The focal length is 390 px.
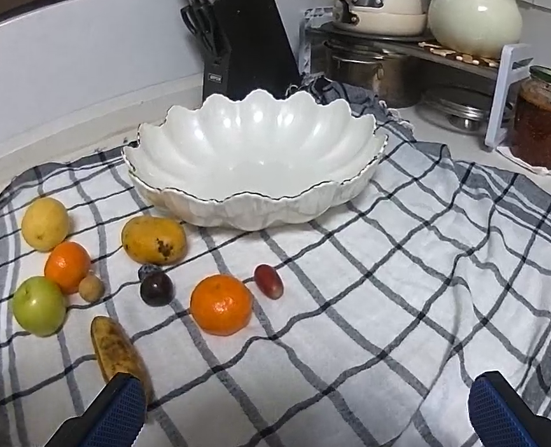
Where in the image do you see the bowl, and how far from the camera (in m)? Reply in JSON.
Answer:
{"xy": [257, 170], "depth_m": 0.482}

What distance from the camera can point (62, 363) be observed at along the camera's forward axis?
0.264 meters

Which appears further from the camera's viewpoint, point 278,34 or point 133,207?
point 278,34

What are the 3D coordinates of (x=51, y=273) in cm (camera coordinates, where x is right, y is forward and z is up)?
(-19.7, 30.2, -3.9)

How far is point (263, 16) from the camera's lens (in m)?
0.570

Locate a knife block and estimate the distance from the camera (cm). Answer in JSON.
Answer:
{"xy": [247, 39], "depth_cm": 57.6}

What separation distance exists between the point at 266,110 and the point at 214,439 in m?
0.432

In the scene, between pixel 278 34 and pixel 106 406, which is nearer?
pixel 106 406

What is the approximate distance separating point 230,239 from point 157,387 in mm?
168

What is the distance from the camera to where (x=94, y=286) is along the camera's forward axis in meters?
0.314

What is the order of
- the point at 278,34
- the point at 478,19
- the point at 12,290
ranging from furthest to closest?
1. the point at 278,34
2. the point at 478,19
3. the point at 12,290

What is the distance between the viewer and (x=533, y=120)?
18.32 inches

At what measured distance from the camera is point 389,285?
12.56 inches

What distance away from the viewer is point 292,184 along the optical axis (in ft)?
1.498

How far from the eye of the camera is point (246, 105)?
0.534 meters

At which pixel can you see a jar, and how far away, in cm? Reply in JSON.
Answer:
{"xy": [543, 119], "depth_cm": 45.0}

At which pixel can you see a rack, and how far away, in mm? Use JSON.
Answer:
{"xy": [471, 67], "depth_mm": 490}

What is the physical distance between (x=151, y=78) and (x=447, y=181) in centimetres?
51.4

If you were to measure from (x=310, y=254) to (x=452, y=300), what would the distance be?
133 millimetres

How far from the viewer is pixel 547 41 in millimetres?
509

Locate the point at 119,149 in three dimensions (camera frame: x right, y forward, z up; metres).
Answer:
(-0.240, 0.562, 0.117)
